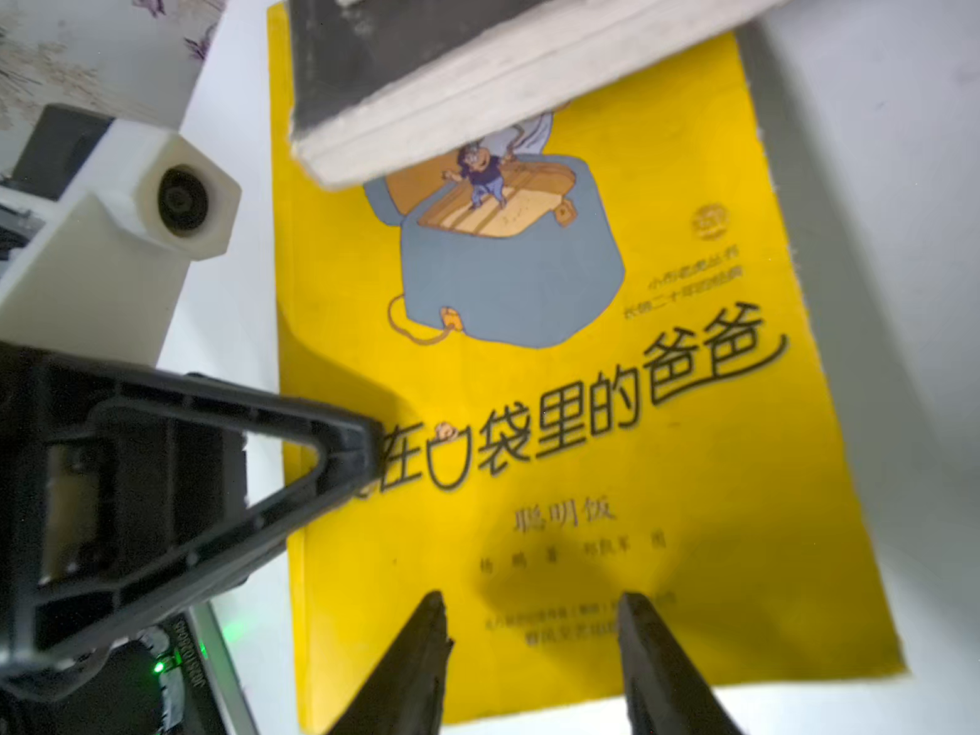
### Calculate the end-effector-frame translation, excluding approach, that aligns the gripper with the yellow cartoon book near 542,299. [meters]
right by 0.00, then up by 0.05

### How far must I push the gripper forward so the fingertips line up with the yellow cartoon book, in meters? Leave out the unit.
0.05

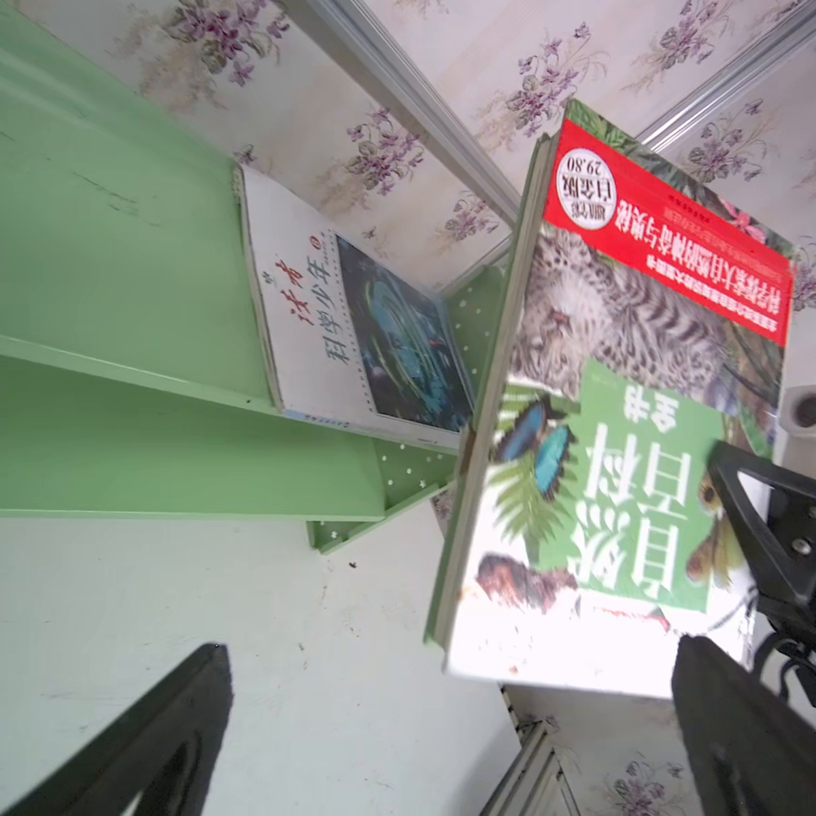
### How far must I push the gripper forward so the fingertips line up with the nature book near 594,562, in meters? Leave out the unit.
0.11

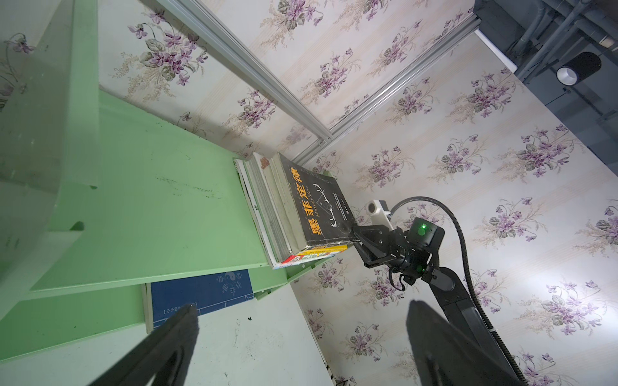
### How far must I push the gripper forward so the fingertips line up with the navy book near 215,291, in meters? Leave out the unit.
0.19

